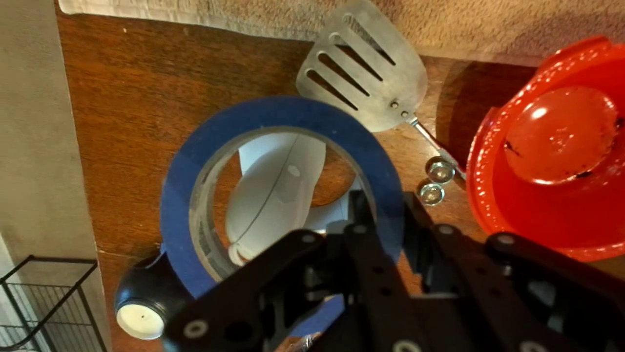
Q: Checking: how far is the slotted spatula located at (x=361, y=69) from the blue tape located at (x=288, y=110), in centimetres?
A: Around 9.7 cm
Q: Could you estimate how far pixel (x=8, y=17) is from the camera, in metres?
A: Around 0.975 m
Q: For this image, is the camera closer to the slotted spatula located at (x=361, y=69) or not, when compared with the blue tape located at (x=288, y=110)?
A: No
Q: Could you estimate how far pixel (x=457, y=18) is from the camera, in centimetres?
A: Around 22.2 cm
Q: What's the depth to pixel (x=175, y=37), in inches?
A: Around 9.7 in
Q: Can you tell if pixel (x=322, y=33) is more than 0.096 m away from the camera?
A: Yes
